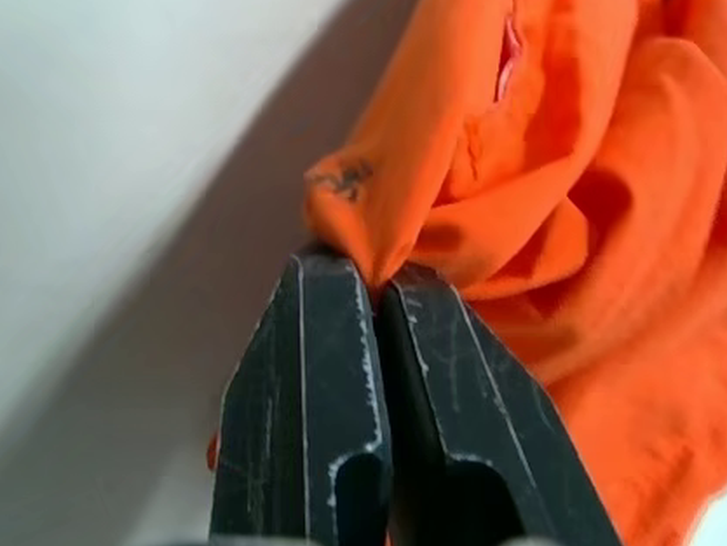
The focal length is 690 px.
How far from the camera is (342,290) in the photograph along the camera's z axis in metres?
0.075

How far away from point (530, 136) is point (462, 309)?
0.047 meters

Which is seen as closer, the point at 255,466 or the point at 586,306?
the point at 255,466

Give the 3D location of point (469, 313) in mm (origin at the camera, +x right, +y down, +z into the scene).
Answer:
(11, 4, 75)

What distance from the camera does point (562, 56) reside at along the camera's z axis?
12.2cm

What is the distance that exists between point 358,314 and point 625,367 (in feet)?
0.240

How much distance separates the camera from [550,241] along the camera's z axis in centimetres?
10.8

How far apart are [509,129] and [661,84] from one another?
0.048 metres

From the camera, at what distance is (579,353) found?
0.379 feet

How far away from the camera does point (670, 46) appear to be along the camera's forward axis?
14.7 centimetres

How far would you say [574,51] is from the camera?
12.3 centimetres

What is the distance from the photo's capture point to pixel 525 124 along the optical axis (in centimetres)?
11.2

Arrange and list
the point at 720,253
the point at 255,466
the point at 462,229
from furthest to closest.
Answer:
the point at 720,253
the point at 462,229
the point at 255,466

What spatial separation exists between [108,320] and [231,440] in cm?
5.2

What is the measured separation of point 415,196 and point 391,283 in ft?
0.040

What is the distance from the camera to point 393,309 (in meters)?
0.076

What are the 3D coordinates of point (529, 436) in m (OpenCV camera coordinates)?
(0.015, 0.015, 0.064)

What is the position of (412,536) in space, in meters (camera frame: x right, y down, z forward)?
(0.004, 0.024, 0.067)

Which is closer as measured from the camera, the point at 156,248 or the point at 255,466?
the point at 255,466

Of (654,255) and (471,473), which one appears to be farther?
(654,255)

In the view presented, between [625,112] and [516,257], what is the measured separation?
0.149 feet

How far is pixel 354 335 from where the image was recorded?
0.070m

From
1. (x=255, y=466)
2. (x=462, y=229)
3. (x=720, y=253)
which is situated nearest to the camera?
(x=255, y=466)
